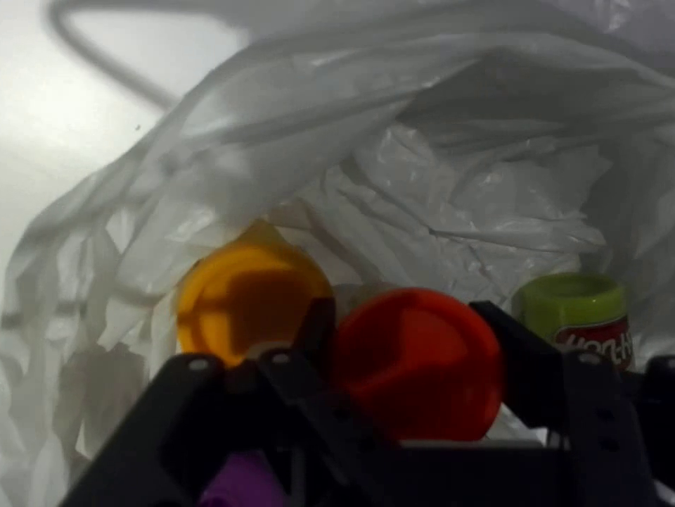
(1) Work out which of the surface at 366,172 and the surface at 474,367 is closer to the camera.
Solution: The surface at 474,367 is closest.
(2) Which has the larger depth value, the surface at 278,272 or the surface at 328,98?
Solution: The surface at 278,272 is more distant.
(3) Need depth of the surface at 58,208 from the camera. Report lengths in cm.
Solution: Its depth is about 18.1 centimetres.
